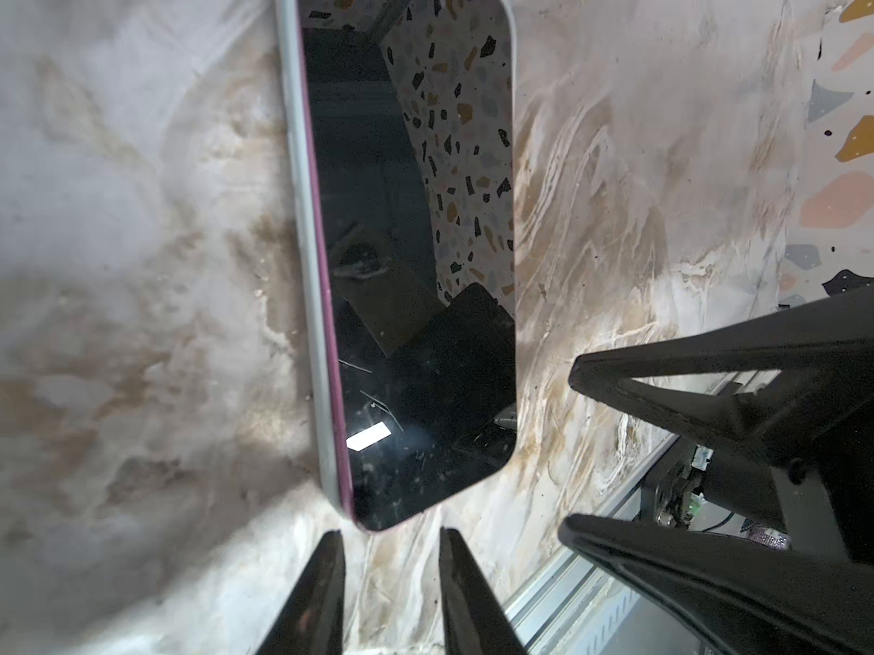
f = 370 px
| TCP delta to the pale phone case near (x=307, y=216) | Left 0.9 in, up 2.8 in, forward 1.6 in |
